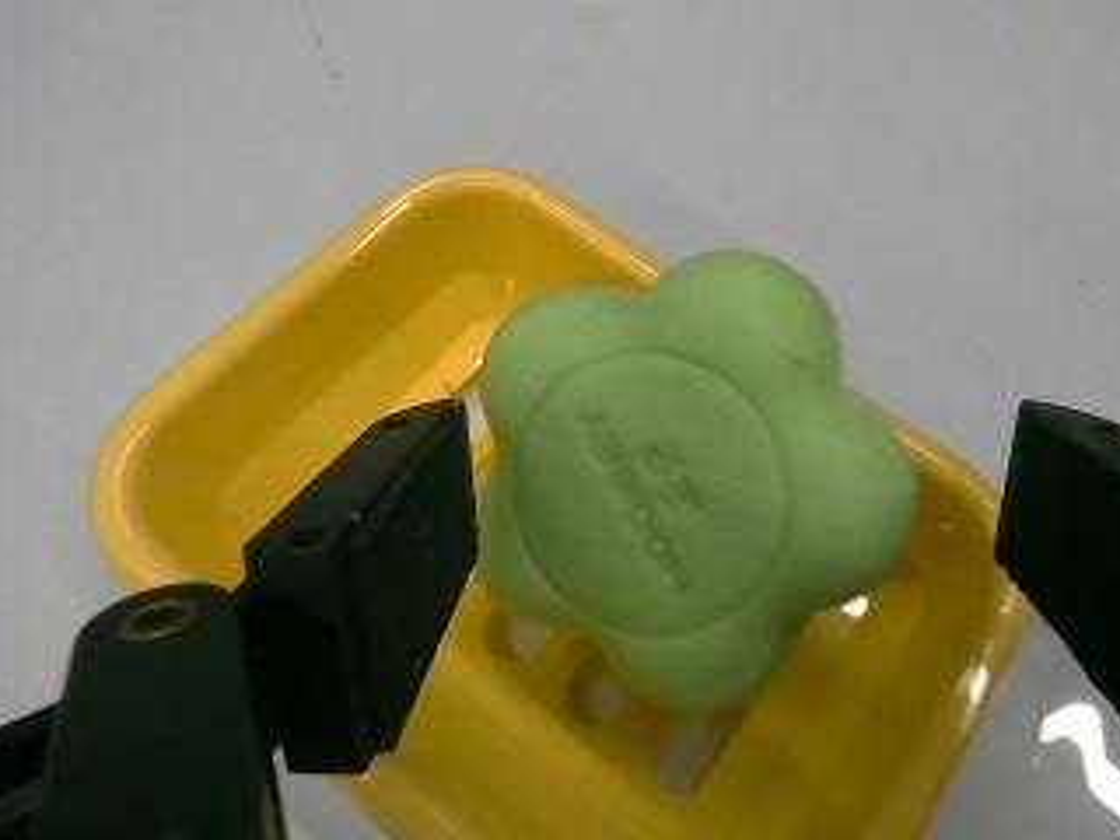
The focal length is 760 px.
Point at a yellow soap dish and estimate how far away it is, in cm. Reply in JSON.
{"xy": [246, 435], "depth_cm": 13.1}
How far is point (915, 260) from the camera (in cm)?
18.7
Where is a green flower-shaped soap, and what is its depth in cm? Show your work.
Pixel: (691, 474)
Edges: (521, 624), (839, 334)
Apparent size = sqrt((839 - 521)^2 + (624 - 334)^2) = 430 px
True size: about 5.6 cm
Distance = focal length * true size / apparent size = 760 * 5.6 / 430 = 9.9 cm
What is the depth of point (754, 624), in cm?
9.8
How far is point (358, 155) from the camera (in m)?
0.188
